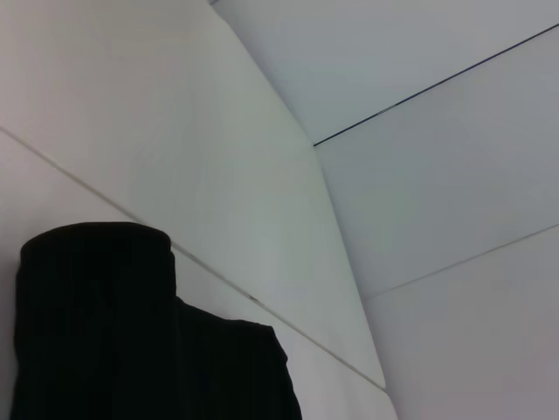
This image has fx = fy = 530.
Based on this photo, what's the distance between the point at (393,143) and the point at (223,113)? (Unit: centimetres)

51.8 centimetres.

Any idea how far the point at (500,229) is from the point at (451,373)? (Unit: centimetres)

26.6 centimetres.

Which one is less deep in the scene, the point at (223,113) or the point at (64,395)?

The point at (64,395).

